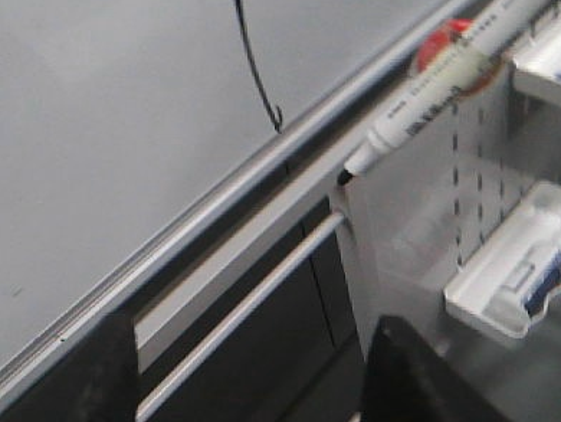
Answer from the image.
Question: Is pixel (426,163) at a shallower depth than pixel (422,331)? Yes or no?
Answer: Yes

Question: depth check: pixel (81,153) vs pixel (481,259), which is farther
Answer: pixel (481,259)

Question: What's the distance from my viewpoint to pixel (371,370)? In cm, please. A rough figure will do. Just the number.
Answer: 11

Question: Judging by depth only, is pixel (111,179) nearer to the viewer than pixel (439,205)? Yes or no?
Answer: Yes

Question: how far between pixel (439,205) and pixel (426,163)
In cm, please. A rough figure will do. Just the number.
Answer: 6

